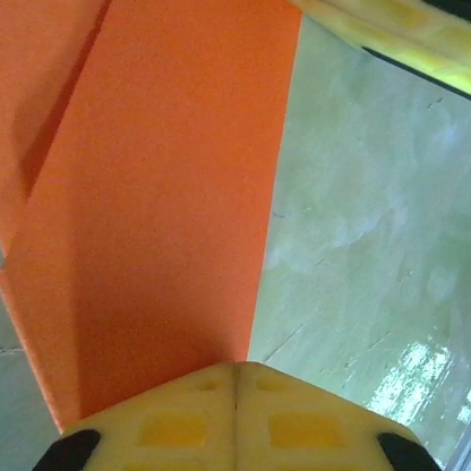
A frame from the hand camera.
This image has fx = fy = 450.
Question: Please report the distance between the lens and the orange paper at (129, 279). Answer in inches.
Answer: 2.8 inches

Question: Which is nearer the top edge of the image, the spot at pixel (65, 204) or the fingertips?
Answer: The spot at pixel (65, 204)

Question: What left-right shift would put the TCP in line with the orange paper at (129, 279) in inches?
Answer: Left: 0.7 inches

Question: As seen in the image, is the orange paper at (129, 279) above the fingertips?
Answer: Yes

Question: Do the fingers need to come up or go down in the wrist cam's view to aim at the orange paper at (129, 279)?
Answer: Up

